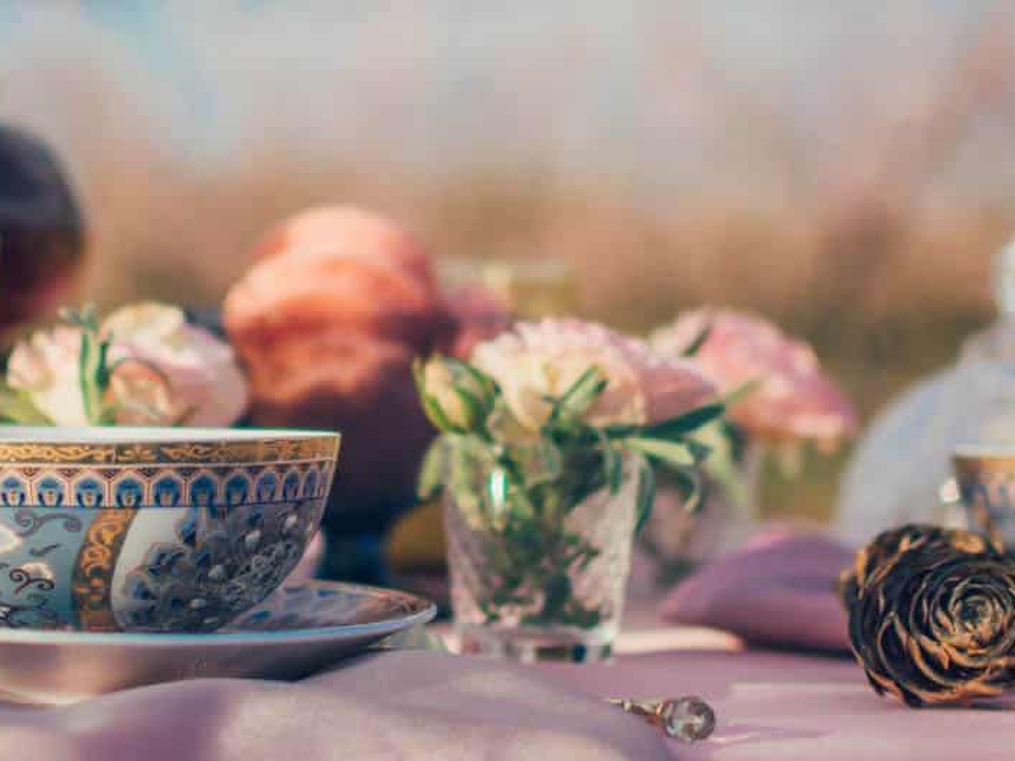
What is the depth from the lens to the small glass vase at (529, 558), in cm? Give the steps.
Opposite edges: (494, 469), (494, 656)
True size across the line of sight ≈ 7.3 cm
Size in pixels = 656 - 469 = 187 px
Focal length ≈ 2150 px
Distance = focal length × true size / size in pixels = 2150 × 7.3 / 187 = 83.9 cm
